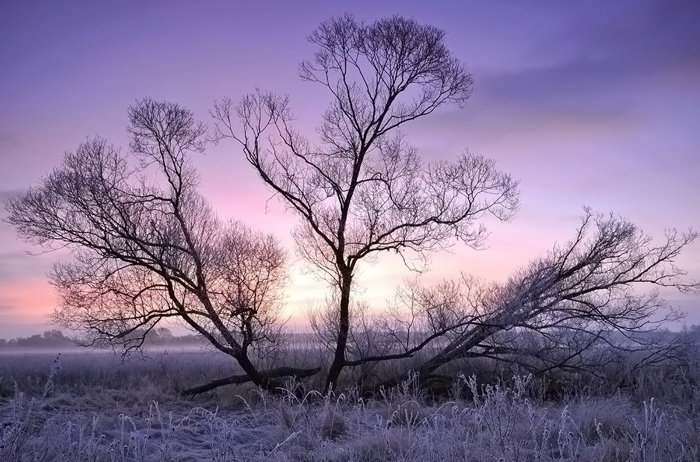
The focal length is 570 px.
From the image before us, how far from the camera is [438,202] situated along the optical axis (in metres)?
15.7

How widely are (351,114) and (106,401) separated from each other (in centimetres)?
1013

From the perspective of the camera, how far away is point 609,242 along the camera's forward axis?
1563cm

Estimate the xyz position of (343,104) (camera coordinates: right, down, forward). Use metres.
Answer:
(-0.19, -3.57, 15.96)

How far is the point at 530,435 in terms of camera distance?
797cm

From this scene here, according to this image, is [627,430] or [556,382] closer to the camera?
[627,430]

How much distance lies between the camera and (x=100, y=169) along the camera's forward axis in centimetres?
1495

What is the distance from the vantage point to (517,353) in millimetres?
14961

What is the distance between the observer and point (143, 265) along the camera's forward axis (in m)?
15.0

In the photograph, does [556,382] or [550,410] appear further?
[556,382]

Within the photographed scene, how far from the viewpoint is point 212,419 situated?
484 centimetres

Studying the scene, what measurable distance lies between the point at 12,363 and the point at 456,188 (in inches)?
1008

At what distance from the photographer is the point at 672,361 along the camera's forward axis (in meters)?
15.5

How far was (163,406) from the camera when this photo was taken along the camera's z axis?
14.6 m

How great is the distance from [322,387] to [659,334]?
9.62 metres

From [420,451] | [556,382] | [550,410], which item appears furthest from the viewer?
[556,382]

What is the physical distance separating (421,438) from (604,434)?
3574 mm

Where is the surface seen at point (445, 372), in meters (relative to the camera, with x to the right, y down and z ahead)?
(2.74, 4.07, 16.19)

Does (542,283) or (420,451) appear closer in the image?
(420,451)

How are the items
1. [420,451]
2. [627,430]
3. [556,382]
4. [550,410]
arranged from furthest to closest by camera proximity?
[556,382] → [550,410] → [627,430] → [420,451]

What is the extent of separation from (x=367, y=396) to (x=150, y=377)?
820 cm

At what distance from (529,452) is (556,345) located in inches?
344

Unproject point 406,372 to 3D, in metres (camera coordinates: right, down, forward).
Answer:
(1.57, 3.97, 15.80)
